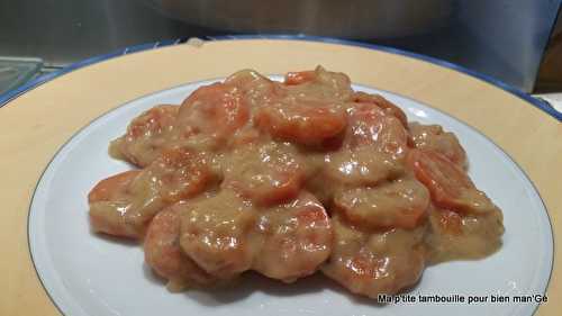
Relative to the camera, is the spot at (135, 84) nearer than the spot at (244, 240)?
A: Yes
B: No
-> B
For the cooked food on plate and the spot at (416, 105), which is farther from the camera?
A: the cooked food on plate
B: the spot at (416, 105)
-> B
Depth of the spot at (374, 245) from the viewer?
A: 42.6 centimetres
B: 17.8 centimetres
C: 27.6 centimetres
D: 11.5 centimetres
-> C
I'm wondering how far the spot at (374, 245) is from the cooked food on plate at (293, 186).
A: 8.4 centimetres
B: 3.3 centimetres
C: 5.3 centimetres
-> B
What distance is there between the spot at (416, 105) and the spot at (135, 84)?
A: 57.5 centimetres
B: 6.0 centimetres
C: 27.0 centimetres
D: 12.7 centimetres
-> D
